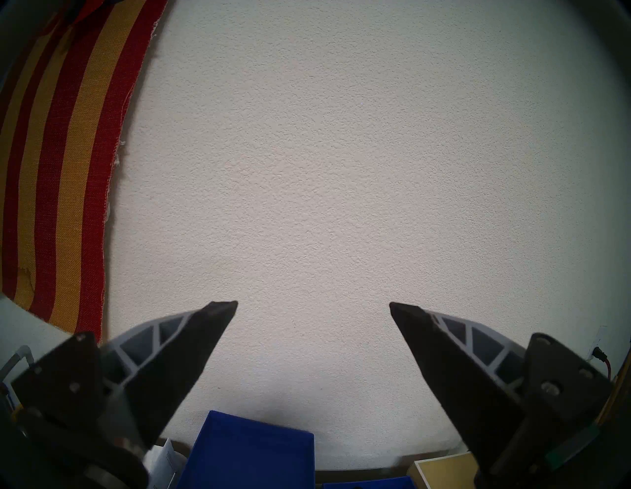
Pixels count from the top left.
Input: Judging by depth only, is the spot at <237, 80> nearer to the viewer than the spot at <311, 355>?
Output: yes
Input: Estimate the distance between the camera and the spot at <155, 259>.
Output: 28.7 cm
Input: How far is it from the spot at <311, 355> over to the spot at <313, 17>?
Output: 44.2 cm
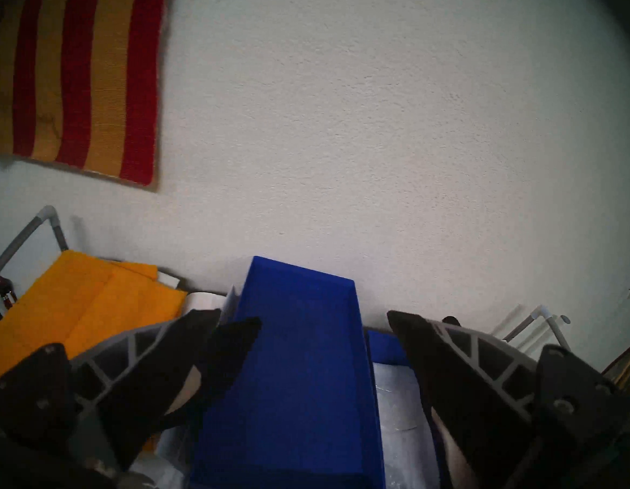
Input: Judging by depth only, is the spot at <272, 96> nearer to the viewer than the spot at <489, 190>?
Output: yes
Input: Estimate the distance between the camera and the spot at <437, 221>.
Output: 37.7 cm
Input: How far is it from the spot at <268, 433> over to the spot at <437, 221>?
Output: 34.3 cm
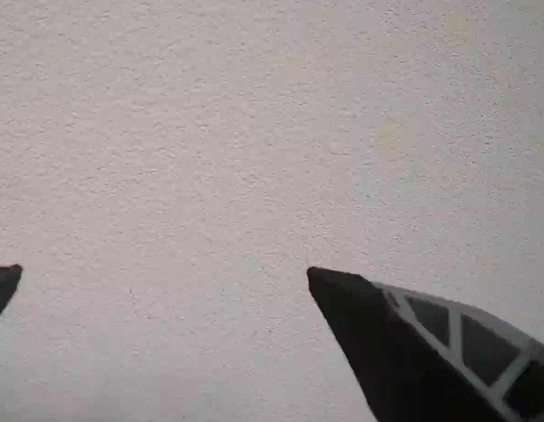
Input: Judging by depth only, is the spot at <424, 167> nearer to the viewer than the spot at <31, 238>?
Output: no
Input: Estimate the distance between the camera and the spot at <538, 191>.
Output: 41.4 cm
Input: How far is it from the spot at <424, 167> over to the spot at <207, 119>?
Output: 17.4 cm
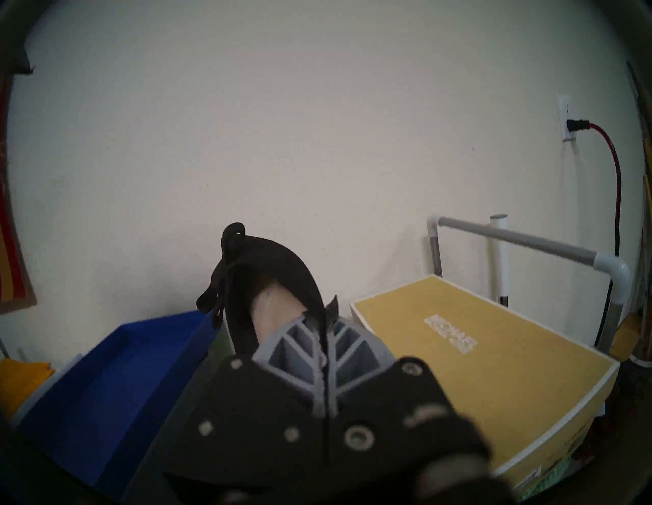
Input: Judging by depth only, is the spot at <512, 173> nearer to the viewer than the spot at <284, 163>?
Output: no
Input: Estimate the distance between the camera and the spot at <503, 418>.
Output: 13.4 cm
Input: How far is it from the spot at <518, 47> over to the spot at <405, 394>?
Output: 68.2 cm
